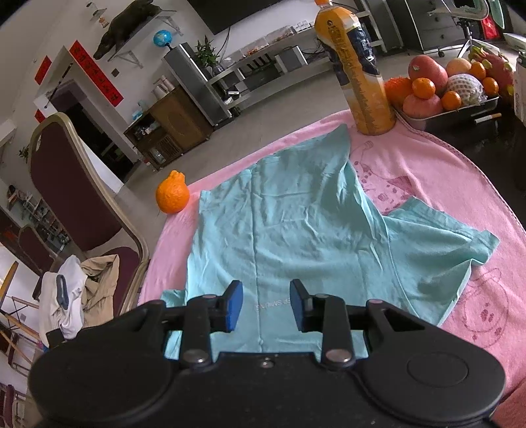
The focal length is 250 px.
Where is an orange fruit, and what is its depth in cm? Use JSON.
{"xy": [172, 194], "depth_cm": 60.7}
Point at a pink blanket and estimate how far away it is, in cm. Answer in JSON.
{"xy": [427, 171], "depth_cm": 32.0}
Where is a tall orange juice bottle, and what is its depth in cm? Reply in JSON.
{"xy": [356, 72], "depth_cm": 34.7}
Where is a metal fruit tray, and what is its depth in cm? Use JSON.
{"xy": [454, 114], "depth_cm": 31.6}
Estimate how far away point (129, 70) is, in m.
1.93
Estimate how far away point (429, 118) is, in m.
0.34
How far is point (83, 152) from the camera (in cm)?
49.2
